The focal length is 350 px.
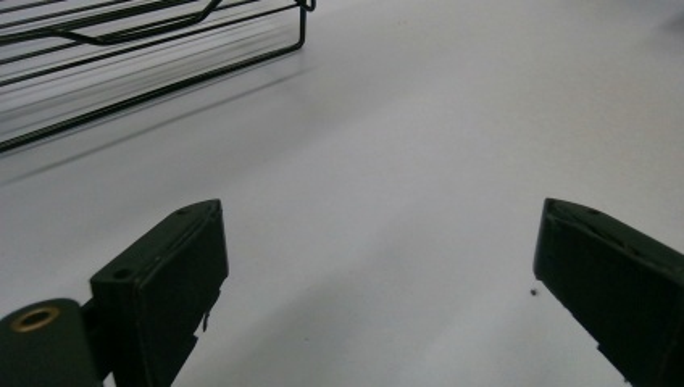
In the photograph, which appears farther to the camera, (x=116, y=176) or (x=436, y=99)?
(x=436, y=99)

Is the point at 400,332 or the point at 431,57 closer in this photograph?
the point at 400,332

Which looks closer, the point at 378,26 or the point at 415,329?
the point at 415,329

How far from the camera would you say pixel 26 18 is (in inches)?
9.82

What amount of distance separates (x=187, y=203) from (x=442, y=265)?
12.4cm

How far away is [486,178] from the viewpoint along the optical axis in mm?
192

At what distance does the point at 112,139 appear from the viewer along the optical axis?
191 mm

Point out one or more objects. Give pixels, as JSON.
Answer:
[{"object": "wire rack", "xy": [145, 55]}]

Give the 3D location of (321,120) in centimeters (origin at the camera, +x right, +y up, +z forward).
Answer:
(-1.2, 4.4, 21.2)

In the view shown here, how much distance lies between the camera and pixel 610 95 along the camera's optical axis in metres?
0.249

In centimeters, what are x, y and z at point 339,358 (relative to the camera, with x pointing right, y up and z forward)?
(-0.1, -6.2, 13.1)

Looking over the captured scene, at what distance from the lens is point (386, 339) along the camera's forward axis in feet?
0.449

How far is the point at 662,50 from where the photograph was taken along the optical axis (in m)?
0.294

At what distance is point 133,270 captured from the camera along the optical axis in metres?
0.061

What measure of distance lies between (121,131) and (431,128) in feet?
0.588

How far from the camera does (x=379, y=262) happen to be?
157 millimetres

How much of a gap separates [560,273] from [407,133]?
0.458ft

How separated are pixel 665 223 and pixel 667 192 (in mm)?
25
